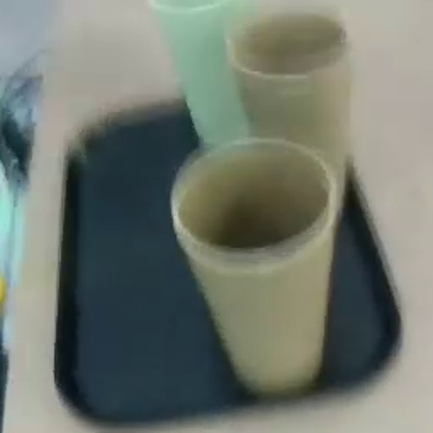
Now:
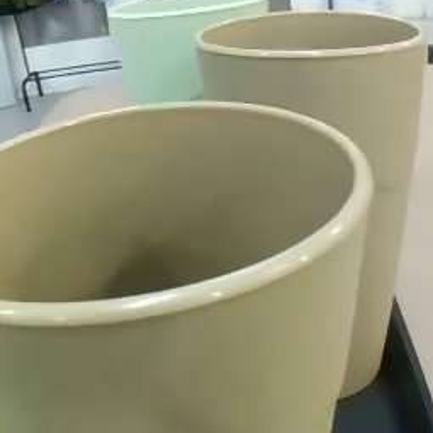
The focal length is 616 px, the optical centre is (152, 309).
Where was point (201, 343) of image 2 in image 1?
[295, 253]
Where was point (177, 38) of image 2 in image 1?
[202, 23]
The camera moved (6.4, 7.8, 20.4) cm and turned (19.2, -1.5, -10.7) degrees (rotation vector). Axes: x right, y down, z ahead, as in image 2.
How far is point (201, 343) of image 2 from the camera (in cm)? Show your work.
Match in image 1: (295, 253)
Lens distortion: small
Corrected for the turn = (295, 253) rotated by (-19.2, 1.5, 10.7) degrees = (306, 493)
Shift in y = 493 − 343 = 150 px
Pixels from centre = 493 − 309 = 184 px
Depth = (focal length × move down − pixels from centre × move ahead) ÷ shift = (616 × 7.8 − 184 × 20.4) ÷ 150 = (4804.8 − 3753.6) ÷ 150 = 1051.2 ÷ 150 = 7.0 cm
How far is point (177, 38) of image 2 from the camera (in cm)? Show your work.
Match in image 1: (202, 23)
Lens distortion: too large to triangulate
Depth ≈ 27.6 cm
